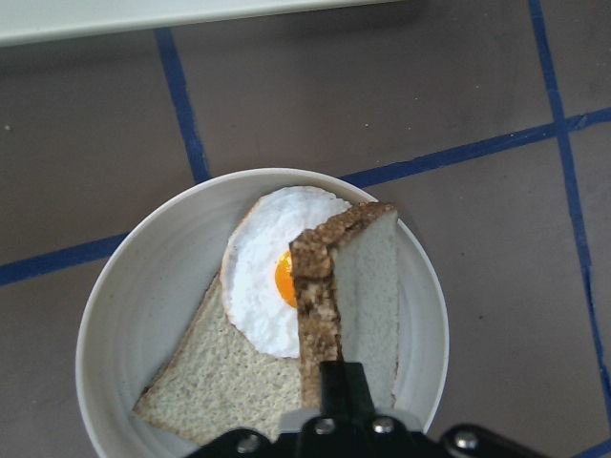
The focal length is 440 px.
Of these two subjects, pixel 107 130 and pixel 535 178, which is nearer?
pixel 107 130

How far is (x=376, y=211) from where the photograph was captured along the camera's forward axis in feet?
0.68

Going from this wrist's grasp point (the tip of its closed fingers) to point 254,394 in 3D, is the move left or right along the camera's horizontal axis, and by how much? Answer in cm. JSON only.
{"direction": "left", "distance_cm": 4.0}

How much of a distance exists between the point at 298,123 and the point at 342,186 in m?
0.05

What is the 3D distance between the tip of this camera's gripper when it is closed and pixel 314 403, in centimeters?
1.2

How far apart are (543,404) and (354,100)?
248mm

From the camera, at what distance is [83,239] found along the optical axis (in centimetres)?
23.3

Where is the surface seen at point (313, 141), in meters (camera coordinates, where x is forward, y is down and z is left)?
(0.263, -0.052, -0.004)

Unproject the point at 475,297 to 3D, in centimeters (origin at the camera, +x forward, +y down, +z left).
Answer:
(29.5, 4.5, -11.2)

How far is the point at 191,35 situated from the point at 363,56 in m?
0.10

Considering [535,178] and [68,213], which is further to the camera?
[535,178]

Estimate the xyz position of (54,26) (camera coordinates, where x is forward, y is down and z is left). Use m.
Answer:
(0.223, -0.103, 0.128)

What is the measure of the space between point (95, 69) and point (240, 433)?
0.672ft

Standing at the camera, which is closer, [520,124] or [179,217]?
[179,217]

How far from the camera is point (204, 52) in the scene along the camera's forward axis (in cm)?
24.5

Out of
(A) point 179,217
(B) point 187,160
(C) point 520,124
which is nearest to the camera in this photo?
(A) point 179,217

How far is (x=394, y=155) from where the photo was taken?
0.28 m

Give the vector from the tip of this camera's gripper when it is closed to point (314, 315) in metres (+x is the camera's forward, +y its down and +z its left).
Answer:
(0.006, -0.025, 0.009)

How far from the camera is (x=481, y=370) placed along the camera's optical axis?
0.977 feet

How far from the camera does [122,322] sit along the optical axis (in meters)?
0.22

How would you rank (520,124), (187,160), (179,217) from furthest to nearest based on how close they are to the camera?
1. (520,124)
2. (187,160)
3. (179,217)

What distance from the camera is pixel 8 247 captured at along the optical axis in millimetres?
224

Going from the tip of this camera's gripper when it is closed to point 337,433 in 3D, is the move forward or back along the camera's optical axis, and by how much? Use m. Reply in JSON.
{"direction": "back", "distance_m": 0.049}

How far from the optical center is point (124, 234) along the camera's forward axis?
238mm

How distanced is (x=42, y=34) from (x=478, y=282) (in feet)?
0.94

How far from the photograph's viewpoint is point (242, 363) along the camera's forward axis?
0.24 m

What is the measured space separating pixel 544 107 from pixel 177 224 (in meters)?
0.25
